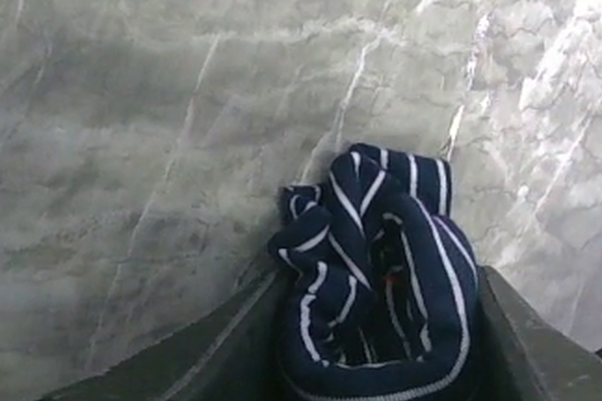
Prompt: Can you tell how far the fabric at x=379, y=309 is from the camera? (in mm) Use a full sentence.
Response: The distance from the camera to the fabric at x=379, y=309 is 139 mm.

